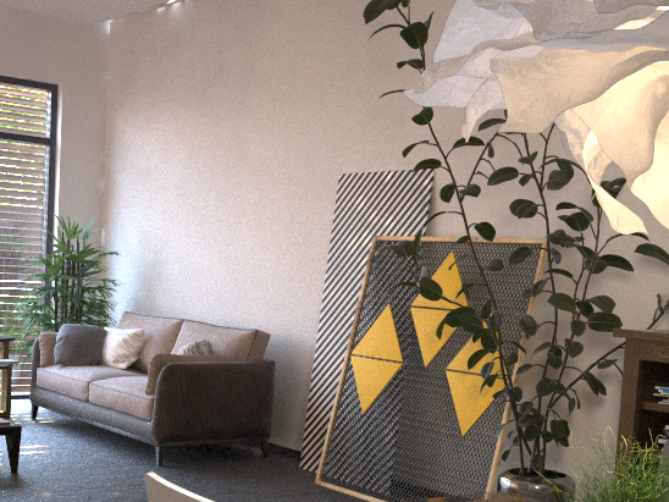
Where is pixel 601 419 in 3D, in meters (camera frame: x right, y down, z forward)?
(1.39, 0.87, 5.53)

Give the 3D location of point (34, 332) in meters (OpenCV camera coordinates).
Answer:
(-2.63, 0.72, 9.57)

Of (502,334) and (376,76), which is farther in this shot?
(376,76)

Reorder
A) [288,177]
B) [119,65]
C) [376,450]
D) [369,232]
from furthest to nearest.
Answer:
[119,65], [288,177], [369,232], [376,450]

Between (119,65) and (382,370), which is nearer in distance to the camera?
(382,370)

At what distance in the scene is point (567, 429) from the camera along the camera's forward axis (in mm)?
5310

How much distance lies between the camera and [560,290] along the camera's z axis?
229 inches

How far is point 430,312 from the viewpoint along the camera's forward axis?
641 centimetres

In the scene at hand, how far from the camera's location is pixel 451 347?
6.18 metres

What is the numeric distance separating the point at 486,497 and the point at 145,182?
7.10m

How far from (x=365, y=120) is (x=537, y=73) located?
5222 millimetres

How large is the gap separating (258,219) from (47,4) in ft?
9.11

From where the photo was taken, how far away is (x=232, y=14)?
8.71 m

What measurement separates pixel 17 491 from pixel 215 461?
1.63 metres

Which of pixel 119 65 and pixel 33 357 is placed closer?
pixel 33 357

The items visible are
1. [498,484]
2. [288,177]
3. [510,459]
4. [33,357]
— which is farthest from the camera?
[33,357]

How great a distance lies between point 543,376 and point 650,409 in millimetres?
682

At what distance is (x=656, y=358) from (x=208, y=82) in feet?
17.0

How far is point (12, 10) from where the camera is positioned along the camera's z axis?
32.6 ft

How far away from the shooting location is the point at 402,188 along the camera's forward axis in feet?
22.7

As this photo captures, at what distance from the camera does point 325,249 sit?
7562 mm

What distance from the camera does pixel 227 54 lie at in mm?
8743

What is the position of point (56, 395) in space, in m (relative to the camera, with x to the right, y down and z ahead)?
(-2.17, 1.13, 8.46)
